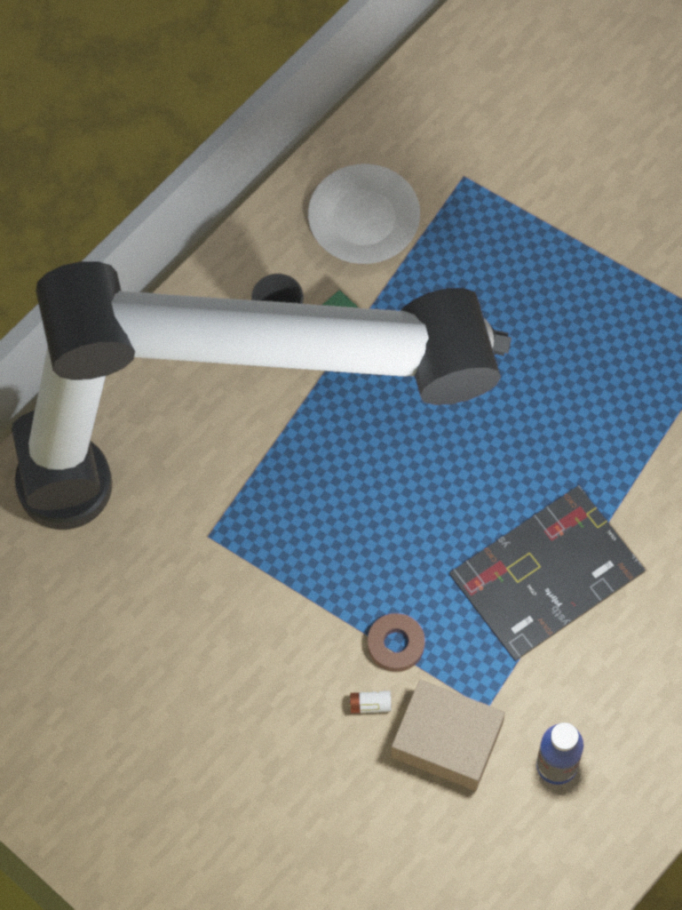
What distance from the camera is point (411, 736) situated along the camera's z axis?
292.0cm

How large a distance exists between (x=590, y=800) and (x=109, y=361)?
2.679ft

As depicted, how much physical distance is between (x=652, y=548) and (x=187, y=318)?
0.747 m

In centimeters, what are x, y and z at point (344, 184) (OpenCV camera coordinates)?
(0.5, -36.5, 324.9)

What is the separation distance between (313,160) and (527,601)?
690 millimetres

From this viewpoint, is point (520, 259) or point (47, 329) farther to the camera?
point (520, 259)

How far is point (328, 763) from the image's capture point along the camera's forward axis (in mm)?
2965

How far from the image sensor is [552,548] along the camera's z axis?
3051 mm

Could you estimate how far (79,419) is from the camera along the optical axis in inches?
111.64

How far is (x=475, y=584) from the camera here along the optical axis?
3.035m

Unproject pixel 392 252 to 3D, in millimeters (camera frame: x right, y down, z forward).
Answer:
(68, -269, 3205)

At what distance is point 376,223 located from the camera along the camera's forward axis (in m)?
3.233

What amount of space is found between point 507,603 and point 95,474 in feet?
1.771

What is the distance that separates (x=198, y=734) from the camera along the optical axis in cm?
298.1

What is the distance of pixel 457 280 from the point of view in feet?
10.506

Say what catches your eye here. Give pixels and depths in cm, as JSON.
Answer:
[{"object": "bottle", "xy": [559, 754], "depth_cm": 285.1}, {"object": "book", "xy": [547, 573], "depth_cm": 303.9}]

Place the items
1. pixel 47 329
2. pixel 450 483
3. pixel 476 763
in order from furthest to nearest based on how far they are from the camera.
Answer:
pixel 450 483 > pixel 476 763 > pixel 47 329

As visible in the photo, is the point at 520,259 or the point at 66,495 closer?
the point at 66,495
